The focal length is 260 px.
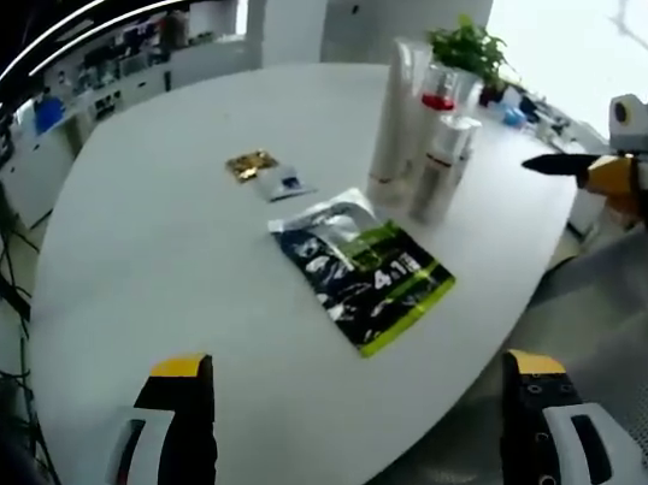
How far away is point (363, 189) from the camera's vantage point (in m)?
0.308

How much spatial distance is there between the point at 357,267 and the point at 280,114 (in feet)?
1.308

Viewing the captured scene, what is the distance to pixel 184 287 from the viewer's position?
20.6cm

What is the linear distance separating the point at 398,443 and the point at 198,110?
71.7 centimetres

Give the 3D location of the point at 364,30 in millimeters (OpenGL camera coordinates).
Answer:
(323, 2061, -1821)

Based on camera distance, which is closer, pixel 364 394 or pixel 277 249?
pixel 364 394

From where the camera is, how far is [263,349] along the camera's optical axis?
0.175 metres

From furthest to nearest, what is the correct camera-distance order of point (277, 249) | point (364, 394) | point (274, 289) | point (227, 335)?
1. point (277, 249)
2. point (274, 289)
3. point (227, 335)
4. point (364, 394)

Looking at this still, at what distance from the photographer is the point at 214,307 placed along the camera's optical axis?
195mm

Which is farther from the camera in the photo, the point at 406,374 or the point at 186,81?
the point at 186,81

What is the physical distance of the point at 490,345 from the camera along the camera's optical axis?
0.175m

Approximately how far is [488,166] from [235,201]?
1.419 ft

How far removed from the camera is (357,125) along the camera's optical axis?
0.446 meters

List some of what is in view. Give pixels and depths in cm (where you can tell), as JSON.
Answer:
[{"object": "dark green sachet pack", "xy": [360, 267], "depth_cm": 22.4}, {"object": "gold sachet", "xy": [253, 165], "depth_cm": 33.7}, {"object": "white mesh chair", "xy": [614, 350]}, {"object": "potted plant", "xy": [471, 45], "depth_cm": 61.1}, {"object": "small white sachet", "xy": [287, 183], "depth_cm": 30.8}, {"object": "red band", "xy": [436, 98]}]

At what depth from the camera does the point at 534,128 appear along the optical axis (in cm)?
68.0

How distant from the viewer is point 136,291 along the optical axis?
197 mm

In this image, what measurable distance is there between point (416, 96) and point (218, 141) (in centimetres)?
33.2

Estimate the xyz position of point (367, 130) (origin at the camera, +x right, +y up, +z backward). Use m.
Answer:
(0.077, 0.207, -0.435)
